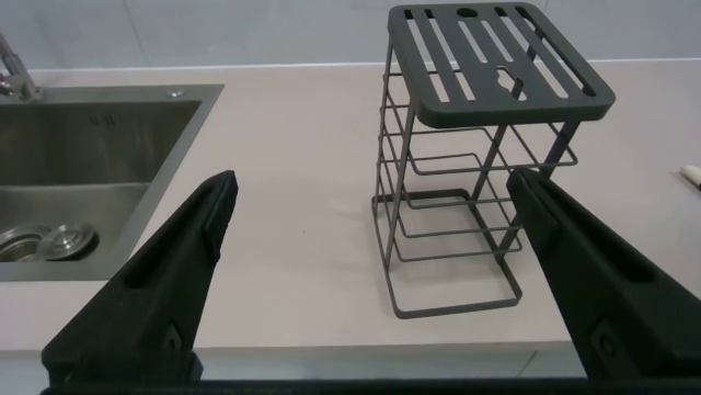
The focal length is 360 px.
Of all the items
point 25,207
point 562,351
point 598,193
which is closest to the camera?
point 562,351

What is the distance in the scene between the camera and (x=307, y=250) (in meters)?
0.38

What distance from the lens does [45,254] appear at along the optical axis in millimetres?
577

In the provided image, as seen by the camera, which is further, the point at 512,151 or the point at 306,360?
the point at 512,151

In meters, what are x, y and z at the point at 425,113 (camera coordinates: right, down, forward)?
(0.042, -0.050, 0.198)

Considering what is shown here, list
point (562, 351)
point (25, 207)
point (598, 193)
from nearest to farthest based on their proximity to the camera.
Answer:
point (562, 351)
point (598, 193)
point (25, 207)

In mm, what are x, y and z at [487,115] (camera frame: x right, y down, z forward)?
(75, -48, 194)

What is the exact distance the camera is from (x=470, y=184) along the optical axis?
0.45 metres

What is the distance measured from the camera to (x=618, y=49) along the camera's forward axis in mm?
730

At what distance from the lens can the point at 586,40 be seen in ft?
2.34

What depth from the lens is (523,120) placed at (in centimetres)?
20.0

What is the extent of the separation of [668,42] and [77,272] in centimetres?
105.4

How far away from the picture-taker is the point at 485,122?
0.20 metres

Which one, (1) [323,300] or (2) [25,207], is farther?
(2) [25,207]

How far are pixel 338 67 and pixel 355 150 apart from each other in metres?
0.29

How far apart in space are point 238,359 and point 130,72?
2.114 ft

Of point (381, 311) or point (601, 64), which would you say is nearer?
point (381, 311)

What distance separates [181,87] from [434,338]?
60.7 centimetres

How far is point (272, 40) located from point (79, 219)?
1.583ft

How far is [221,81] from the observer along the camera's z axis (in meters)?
0.67

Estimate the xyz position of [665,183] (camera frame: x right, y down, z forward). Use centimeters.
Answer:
(40.0, -2.6, 45.2)

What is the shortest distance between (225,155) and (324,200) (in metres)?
0.17

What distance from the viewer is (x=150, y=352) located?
0.230 feet
